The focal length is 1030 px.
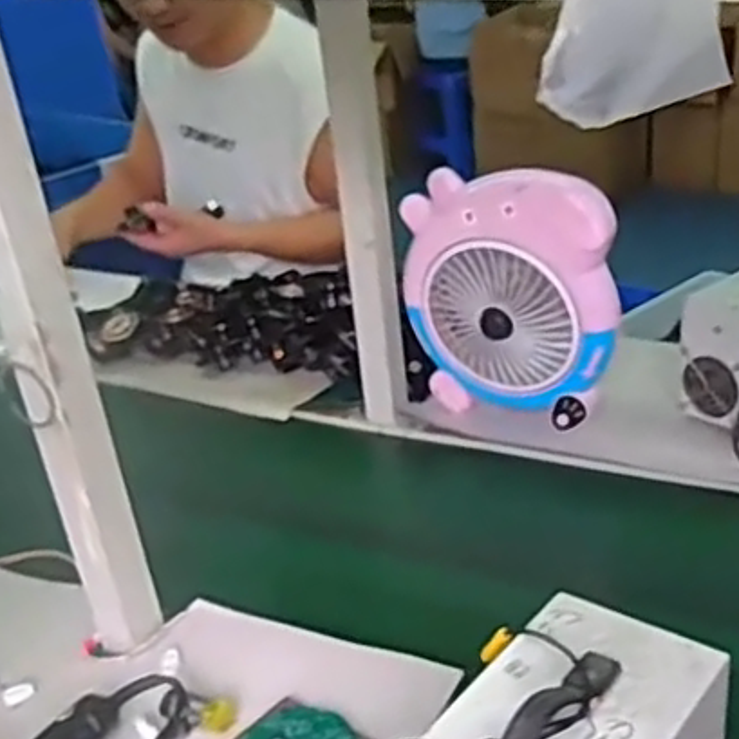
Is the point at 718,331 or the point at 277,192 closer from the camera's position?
the point at 718,331

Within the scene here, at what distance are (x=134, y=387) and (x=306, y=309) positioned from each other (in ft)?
0.759

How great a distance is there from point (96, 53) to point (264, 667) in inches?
48.42

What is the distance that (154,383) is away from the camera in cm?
132.5

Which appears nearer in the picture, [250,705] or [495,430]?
[250,705]

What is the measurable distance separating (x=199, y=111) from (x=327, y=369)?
623mm

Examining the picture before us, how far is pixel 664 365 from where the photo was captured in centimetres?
108.9

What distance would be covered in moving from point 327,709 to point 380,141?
58.2cm

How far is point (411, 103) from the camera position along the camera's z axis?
1075mm

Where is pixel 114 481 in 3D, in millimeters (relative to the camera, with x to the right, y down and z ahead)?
(-191, 89, 826)

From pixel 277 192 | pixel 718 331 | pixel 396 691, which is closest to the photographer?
pixel 396 691

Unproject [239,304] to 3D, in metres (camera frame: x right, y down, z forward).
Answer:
(-0.164, -0.081, 1.411)

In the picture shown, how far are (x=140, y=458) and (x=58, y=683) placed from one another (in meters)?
0.418

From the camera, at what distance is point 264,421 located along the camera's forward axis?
126.1cm

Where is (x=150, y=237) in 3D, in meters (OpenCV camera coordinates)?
(-0.304, -0.183, 1.574)

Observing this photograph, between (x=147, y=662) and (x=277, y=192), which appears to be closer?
(x=147, y=662)

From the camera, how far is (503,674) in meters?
0.608

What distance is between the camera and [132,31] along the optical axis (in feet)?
5.589

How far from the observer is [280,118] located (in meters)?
1.708

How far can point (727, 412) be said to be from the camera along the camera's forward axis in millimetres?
1061

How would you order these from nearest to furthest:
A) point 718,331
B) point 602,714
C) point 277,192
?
point 602,714 < point 718,331 < point 277,192

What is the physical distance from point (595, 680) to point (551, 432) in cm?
55.6

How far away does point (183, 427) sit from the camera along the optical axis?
128.0 cm
